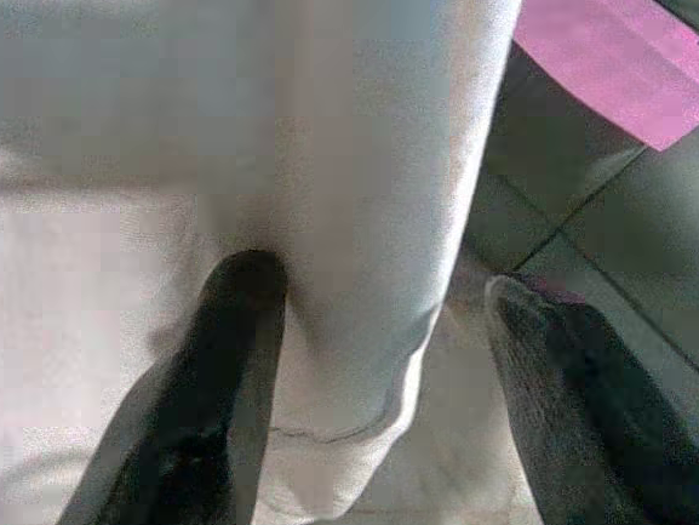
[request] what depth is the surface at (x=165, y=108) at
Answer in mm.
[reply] I'd estimate 83 millimeters.
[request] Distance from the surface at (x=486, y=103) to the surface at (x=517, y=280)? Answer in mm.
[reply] About 32 millimeters.
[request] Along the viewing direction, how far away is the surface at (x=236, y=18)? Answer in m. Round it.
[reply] Roughly 0.08 meters from the viewpoint.
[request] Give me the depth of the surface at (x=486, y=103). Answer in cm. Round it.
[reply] 8 centimeters.
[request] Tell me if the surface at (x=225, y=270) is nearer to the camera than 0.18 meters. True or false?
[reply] True
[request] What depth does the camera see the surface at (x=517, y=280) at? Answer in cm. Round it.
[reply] Estimated at 9 centimeters.
